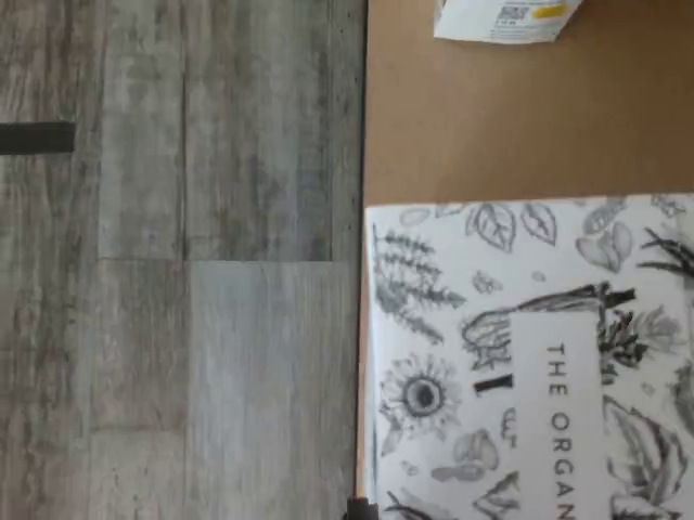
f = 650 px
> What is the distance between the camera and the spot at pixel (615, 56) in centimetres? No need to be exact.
31 cm
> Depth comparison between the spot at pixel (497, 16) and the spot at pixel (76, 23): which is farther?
The spot at pixel (76, 23)
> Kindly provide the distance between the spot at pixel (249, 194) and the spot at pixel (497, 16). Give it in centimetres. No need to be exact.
17 cm
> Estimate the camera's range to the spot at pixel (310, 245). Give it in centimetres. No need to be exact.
38 cm
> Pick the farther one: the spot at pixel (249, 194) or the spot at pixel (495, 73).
The spot at pixel (249, 194)
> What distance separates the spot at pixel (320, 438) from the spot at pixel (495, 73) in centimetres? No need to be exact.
22 cm
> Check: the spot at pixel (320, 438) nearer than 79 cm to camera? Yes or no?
Yes
